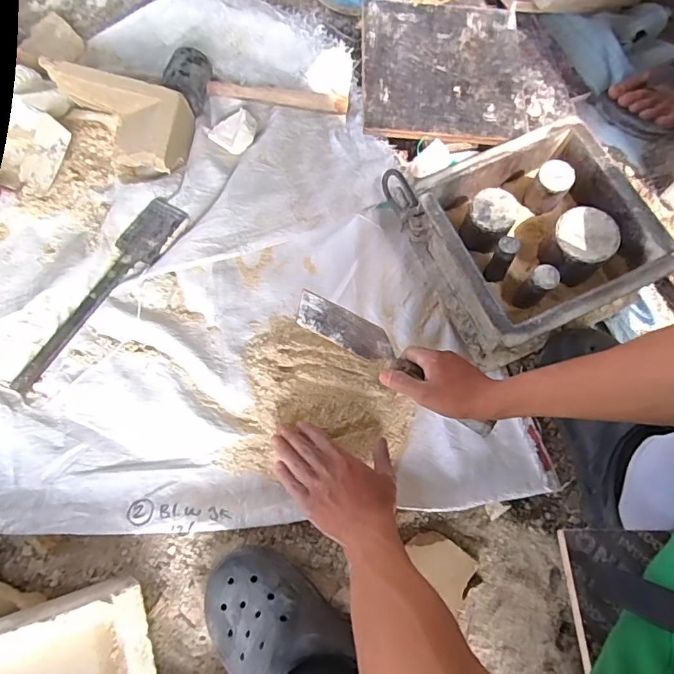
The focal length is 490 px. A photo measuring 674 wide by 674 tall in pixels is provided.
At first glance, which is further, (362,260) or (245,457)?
(362,260)

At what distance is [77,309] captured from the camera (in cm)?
66.2

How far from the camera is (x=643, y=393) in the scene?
0.39 m

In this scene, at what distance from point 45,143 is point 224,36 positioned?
13.06 inches

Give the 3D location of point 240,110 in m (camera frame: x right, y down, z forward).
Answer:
(-0.145, -0.341, 0.737)

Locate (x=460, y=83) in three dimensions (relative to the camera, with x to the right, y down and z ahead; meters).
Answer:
(0.187, -0.383, 0.739)

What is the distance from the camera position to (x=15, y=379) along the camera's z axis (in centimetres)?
62.1

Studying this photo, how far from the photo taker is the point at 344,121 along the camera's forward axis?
0.79m

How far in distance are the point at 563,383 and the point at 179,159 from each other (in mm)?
616

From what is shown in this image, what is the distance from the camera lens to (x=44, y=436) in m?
0.59

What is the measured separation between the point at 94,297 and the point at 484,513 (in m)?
0.58

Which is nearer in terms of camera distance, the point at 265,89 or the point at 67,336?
the point at 67,336

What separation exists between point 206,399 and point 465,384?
327mm

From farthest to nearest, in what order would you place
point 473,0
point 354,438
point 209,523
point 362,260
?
point 473,0
point 362,260
point 354,438
point 209,523

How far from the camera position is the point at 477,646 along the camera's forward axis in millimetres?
539

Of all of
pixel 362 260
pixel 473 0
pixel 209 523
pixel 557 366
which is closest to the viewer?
pixel 557 366

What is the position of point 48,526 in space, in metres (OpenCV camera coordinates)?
(-0.322, 0.211, 0.545)

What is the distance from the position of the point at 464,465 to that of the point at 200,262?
44.0 cm

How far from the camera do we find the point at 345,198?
2.362ft

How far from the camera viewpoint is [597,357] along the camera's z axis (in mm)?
426

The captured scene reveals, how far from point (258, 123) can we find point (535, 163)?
0.42 metres

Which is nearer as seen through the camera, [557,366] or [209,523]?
[557,366]

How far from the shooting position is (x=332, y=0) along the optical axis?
843 mm
